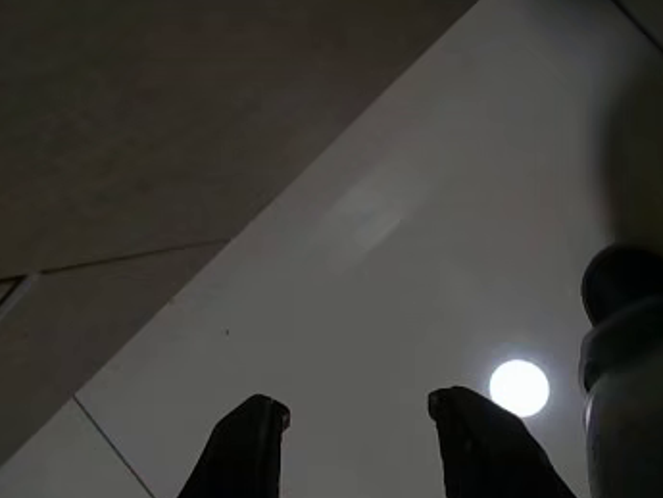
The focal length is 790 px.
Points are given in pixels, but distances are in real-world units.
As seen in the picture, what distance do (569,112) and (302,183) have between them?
0.218 metres

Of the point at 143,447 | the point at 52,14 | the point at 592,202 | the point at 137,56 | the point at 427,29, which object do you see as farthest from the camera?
the point at 143,447

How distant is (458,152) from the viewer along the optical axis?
63.5 cm

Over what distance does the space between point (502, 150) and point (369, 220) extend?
0.390ft

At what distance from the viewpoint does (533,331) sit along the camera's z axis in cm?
63.8

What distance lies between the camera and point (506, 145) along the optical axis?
0.625m

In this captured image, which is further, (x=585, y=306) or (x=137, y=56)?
(x=585, y=306)

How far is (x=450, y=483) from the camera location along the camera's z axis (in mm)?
96

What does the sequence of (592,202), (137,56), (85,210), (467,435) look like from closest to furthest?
(467,435), (137,56), (85,210), (592,202)

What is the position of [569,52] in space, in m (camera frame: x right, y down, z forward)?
(0.177, -0.145, 0.604)

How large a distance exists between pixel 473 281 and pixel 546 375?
0.097 meters

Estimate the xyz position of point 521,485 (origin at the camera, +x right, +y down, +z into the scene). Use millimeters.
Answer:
(20, 24, 80)

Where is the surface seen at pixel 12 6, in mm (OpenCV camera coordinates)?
(-81, -62, 199)

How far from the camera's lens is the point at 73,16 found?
22.2 cm

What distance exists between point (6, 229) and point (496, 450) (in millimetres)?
259

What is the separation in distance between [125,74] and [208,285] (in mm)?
447

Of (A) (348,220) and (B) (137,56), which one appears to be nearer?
(B) (137,56)

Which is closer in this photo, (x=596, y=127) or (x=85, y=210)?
(x=85, y=210)

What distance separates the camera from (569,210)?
24.44 inches

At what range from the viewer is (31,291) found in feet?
1.222

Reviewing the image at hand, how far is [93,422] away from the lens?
2.496 feet

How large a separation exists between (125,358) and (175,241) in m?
0.291

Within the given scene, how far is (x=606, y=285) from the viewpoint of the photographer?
0.592 meters
